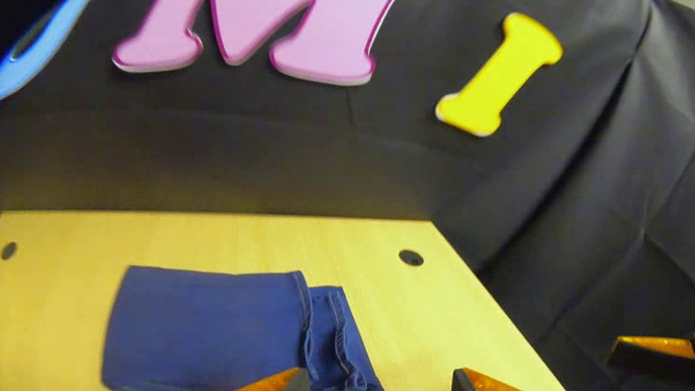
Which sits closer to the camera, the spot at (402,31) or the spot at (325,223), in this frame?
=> the spot at (402,31)
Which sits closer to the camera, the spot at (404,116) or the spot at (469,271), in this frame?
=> the spot at (404,116)
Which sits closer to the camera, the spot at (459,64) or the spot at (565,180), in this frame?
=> the spot at (459,64)
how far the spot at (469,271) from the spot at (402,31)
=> 54.3 centimetres
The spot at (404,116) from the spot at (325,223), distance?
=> 28.3 centimetres
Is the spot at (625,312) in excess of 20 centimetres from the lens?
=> yes
